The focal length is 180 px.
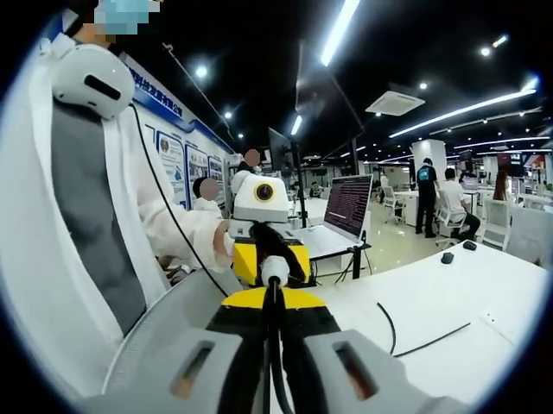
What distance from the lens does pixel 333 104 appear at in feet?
1.622

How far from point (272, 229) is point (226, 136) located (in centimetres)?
452.1

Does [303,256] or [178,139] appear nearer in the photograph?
[303,256]

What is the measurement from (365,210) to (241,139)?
15.392 ft

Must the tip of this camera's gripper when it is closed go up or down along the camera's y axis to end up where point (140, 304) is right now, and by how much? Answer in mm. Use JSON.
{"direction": "down", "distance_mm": 68}

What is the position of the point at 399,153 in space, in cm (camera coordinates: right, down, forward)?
(406.1, -181.2, 479.9)

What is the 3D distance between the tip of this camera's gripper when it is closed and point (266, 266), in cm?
2.7

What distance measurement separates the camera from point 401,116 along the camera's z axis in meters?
3.214

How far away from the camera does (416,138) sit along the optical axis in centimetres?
440.5

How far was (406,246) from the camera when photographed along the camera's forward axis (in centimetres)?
236.5

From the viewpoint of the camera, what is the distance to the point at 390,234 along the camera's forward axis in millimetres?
3066

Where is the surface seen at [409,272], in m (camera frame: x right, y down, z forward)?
(0.530, 0.258, 0.544)

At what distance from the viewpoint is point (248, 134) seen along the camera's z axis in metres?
4.524

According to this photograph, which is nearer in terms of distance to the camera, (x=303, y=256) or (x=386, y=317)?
(x=303, y=256)

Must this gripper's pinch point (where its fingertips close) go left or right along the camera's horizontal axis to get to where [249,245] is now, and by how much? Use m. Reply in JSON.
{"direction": "left", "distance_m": 0.032}

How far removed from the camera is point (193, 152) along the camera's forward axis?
106.95 inches

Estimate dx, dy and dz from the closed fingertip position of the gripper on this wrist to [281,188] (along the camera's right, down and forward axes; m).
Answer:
(0.003, -0.089, 0.129)

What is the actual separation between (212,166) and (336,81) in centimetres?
349.2

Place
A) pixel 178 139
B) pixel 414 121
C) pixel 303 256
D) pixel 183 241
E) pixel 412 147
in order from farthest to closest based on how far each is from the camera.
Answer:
1. pixel 412 147
2. pixel 414 121
3. pixel 178 139
4. pixel 183 241
5. pixel 303 256

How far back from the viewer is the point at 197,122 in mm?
2695

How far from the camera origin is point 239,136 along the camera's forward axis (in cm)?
454.4

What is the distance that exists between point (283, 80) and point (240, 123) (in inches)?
70.57

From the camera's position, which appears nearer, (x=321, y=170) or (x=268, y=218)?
(x=268, y=218)

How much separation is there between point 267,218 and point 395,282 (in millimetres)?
578

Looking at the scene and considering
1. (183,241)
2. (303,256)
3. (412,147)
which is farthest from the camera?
(412,147)

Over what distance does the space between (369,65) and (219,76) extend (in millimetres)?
2263

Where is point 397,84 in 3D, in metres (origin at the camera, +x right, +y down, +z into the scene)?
(1.933, -1.972, 1.891)
